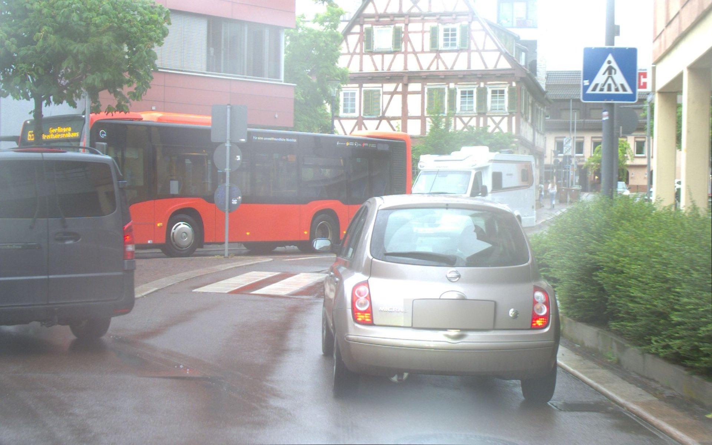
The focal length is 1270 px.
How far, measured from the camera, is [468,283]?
8.79 m

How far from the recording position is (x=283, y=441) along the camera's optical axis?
7896 millimetres

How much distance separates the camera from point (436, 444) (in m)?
8.24

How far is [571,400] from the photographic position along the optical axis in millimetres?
9533

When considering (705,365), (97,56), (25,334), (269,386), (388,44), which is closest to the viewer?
(705,365)

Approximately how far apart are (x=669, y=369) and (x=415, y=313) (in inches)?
95.8

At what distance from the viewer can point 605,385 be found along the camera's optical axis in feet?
33.8

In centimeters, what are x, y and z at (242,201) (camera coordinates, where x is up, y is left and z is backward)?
(33, 224, -2563)

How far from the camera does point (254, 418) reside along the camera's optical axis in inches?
339

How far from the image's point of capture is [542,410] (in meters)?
8.72

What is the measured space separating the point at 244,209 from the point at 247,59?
35.8 feet

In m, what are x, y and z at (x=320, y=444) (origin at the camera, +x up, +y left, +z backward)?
(-1.41, 0.21, -7.95)

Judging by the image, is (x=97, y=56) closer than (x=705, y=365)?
No

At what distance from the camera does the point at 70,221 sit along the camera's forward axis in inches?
444

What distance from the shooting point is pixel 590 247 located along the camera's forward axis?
1210cm

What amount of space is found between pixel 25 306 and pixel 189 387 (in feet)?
6.70

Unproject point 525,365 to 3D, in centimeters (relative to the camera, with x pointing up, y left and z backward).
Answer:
(-100, -118, -873)

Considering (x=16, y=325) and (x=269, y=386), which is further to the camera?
(x=16, y=325)

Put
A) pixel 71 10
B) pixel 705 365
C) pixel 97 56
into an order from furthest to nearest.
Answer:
1. pixel 71 10
2. pixel 97 56
3. pixel 705 365

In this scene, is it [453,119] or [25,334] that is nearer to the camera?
[25,334]

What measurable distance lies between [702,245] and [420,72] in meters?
51.3

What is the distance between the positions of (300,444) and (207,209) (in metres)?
19.1

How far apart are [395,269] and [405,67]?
2043 inches
